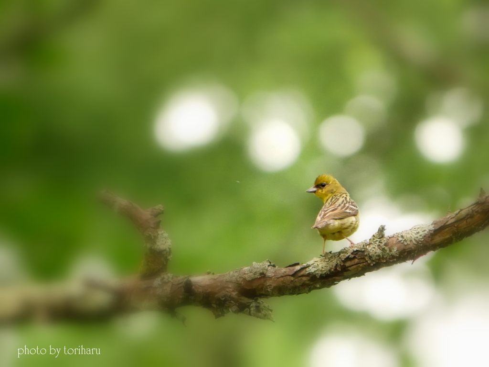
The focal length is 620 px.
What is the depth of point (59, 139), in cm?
81.1
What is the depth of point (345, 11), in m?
1.08
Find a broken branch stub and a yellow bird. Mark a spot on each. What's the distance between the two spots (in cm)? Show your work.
Broken branch stub: at (147, 231), depth ≈ 76.4 cm
Yellow bird: at (334, 210), depth ≈ 85.5 cm
Gap across the image ≈ 24.6 cm
Depth gap = 85.5 − 76.4 = 9.1 cm
Distance = √(gap across the image² + depth gap²) = √(24.6² + 9.1²) = 26.2 cm
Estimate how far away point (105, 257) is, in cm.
78.4
